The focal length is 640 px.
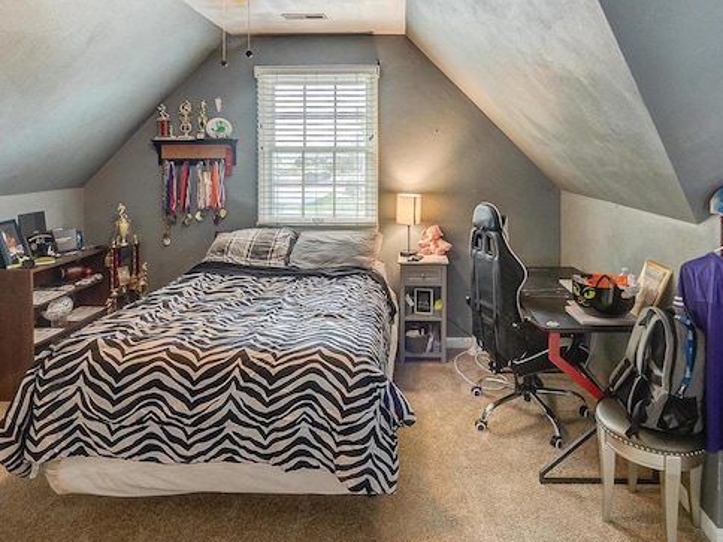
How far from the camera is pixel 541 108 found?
3462mm

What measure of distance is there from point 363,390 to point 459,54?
95.6 inches

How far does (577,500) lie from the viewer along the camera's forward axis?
2728 mm

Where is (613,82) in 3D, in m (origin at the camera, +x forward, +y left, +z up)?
(2.37, -0.92, 0.69)

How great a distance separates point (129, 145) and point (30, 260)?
4.63ft

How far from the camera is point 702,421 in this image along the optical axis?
7.58 ft

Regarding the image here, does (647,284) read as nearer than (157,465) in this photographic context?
No

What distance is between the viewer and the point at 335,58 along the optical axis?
4.97m

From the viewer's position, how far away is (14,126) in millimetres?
3533

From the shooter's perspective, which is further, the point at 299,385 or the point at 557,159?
the point at 557,159

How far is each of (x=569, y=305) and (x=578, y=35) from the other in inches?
54.1

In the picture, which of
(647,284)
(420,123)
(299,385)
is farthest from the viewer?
(420,123)

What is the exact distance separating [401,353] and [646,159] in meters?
2.51

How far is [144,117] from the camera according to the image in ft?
16.3

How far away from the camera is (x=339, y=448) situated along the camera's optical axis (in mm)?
2396

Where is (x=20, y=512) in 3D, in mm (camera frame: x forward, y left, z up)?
(2577, 1402, -994)

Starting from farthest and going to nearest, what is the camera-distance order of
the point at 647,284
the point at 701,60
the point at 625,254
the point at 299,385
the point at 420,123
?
the point at 420,123 > the point at 625,254 > the point at 647,284 > the point at 299,385 > the point at 701,60

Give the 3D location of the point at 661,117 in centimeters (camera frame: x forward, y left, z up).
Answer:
(229, -106, 54)

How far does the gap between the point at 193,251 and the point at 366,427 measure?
3.17 meters

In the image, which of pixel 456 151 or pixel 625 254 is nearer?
pixel 625 254

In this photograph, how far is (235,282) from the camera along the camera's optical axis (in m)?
4.03

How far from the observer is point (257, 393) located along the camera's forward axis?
8.09ft

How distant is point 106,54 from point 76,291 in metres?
1.79
